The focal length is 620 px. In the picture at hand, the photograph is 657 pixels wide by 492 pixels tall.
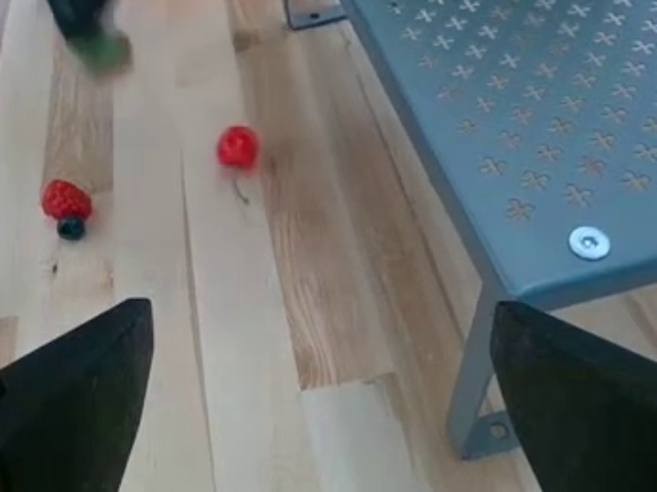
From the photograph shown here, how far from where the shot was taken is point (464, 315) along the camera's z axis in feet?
0.961

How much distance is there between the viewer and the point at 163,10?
0.455 meters

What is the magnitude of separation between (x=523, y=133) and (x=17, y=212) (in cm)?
29.3

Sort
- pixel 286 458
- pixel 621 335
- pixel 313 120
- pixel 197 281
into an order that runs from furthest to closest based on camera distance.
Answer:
pixel 313 120 > pixel 197 281 > pixel 621 335 > pixel 286 458

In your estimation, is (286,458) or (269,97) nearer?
(286,458)

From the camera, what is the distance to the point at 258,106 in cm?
38.4

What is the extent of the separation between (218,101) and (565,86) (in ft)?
0.826

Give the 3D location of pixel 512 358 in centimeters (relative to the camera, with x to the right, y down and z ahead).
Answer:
(2.9, 1.8, 10.4)

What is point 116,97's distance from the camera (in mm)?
400

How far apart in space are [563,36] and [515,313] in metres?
0.127

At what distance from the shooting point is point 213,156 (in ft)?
1.188

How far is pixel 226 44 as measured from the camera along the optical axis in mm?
424

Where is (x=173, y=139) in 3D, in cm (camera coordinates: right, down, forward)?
(-9.6, -6.6, 37.3)

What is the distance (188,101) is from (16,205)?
0.409 feet

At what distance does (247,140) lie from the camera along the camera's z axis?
1.129 ft

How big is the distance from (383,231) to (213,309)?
95mm

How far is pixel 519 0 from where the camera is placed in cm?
20.8

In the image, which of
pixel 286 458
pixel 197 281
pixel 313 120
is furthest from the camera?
pixel 313 120

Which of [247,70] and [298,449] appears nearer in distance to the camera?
[298,449]

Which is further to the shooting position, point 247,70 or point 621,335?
point 247,70

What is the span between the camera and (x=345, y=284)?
306 mm

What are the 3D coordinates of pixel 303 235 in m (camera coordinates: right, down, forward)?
(-0.013, -0.006, 0.324)
